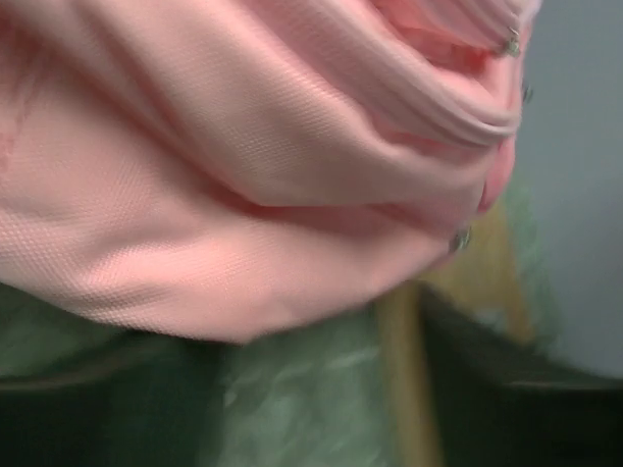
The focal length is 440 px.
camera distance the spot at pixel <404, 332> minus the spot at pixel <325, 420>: 2.1 in
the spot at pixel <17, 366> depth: 8.2 in
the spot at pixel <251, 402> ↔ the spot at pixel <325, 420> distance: 2.3 in
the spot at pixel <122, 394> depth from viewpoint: 3.0 in
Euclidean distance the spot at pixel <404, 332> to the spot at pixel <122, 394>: 11.8 in
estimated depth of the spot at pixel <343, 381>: 12.4 in
